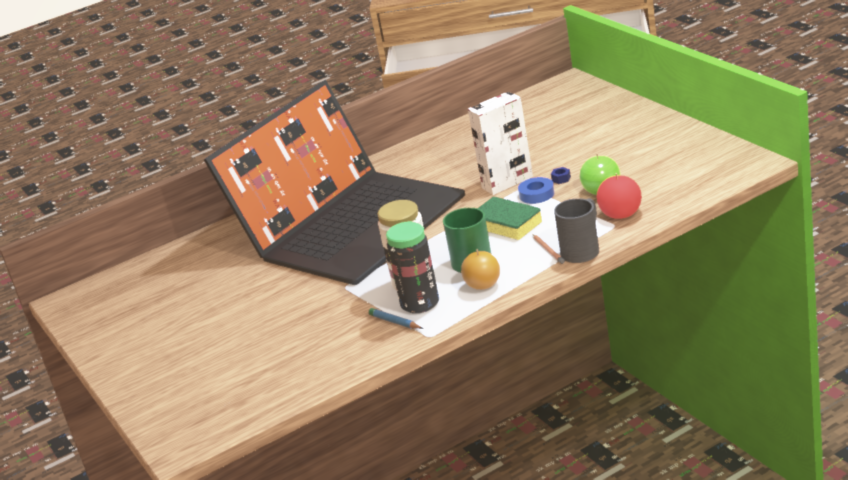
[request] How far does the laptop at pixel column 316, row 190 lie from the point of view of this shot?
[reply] Around 2.55 m.
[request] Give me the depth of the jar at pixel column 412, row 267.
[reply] Around 2.17 m.
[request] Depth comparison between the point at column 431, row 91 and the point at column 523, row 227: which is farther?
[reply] The point at column 431, row 91.
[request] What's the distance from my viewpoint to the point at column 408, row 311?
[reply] Around 2.22 m.
